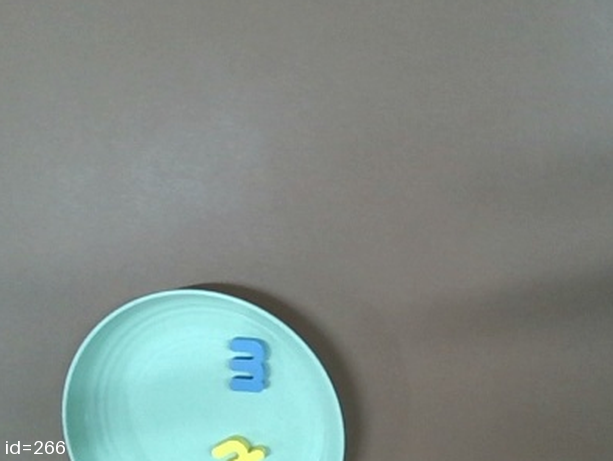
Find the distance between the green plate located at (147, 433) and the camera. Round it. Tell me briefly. 17 inches or so.
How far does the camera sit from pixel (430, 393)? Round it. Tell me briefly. Roughly 16 inches.
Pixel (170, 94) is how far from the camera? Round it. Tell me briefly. Estimated at 16 inches.
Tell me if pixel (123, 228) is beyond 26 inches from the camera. no
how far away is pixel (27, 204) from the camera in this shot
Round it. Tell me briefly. Its depth is about 17 inches.
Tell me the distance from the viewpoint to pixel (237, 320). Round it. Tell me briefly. Roughly 16 inches from the viewpoint.
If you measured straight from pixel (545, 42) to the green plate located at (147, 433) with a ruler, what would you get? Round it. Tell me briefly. ~15 inches
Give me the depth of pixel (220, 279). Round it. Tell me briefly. It's about 16 inches away.
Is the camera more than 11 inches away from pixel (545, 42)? yes
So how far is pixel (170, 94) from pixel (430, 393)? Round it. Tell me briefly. My estimate is 10 inches.
